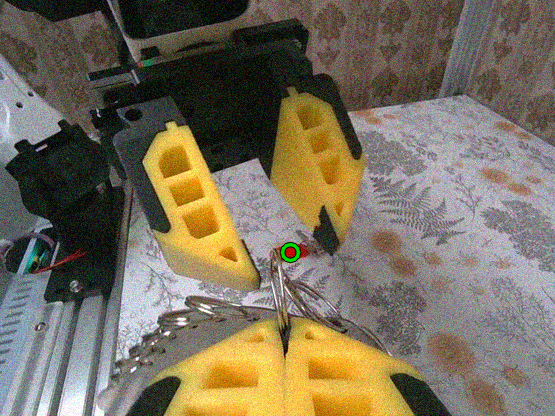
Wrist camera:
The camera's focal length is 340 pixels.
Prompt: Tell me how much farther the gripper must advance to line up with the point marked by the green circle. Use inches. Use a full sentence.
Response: Projected onto the approach axis, the distance from the fingertips to the point marked by the green circle comes to 11.1 inches.

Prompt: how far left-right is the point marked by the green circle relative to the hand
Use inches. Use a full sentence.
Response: Measured left/right from the fingertips, the point marked by the green circle sits 0.6 inches to the right.

